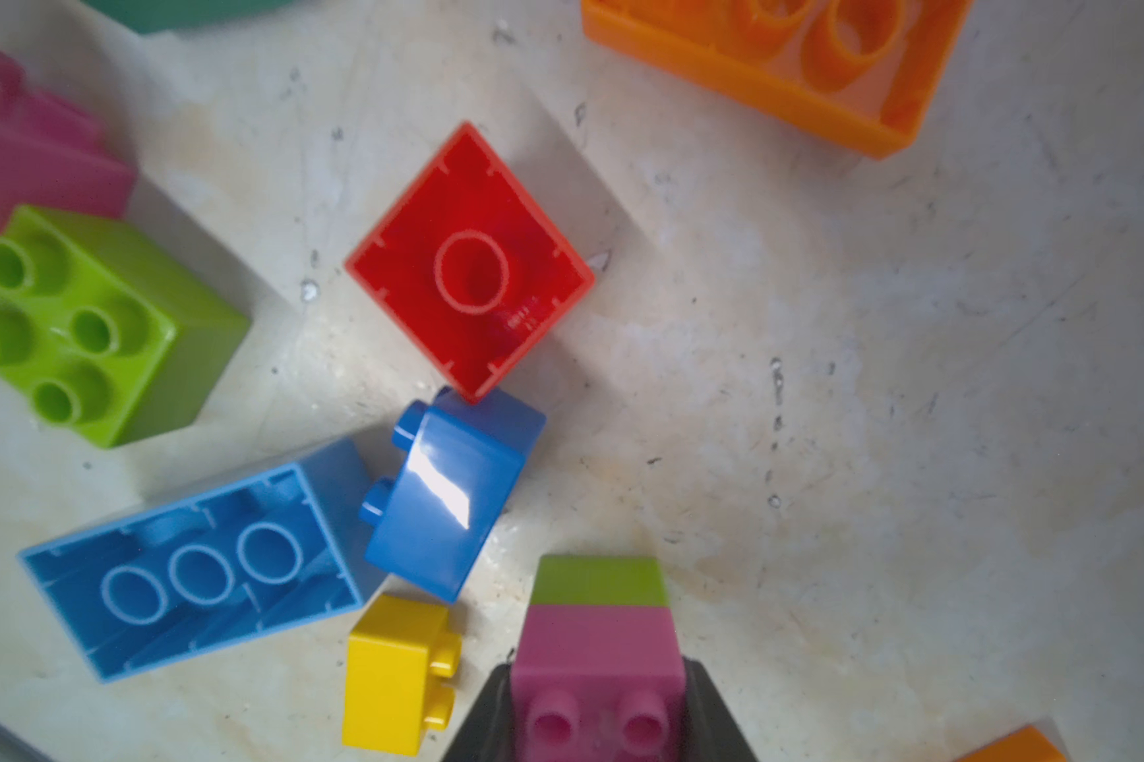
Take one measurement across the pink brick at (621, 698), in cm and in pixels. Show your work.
Real size: about 2.8 cm
Edges: (512, 698), (683, 698)
Size in pixels = 683 - 512 = 171 px
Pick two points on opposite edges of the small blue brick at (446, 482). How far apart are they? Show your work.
Real size: about 1.7 cm
Edges: (405, 462), (502, 510)
Size in pixels = sqrt((502 - 405)^2 + (510 - 462)^2) = 108 px
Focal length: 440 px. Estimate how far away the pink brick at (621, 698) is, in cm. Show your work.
Depth = focal length * real size / size in pixels = 440 * 2.8 / 171 = 7.2 cm
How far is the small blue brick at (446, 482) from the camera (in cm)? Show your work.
Depth = focal length * real size / size in pixels = 440 * 1.7 / 108 = 6.9 cm
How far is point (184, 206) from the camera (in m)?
0.092
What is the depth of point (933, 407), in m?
0.099
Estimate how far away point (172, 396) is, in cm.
9.2
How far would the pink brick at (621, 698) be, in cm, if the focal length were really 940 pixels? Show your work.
Depth = focal length * real size / size in pixels = 940 * 2.8 / 171 = 15.4 cm
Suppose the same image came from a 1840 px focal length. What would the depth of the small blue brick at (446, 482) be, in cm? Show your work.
Depth = focal length * real size / size in pixels = 1840 * 1.7 / 108 = 29.0 cm
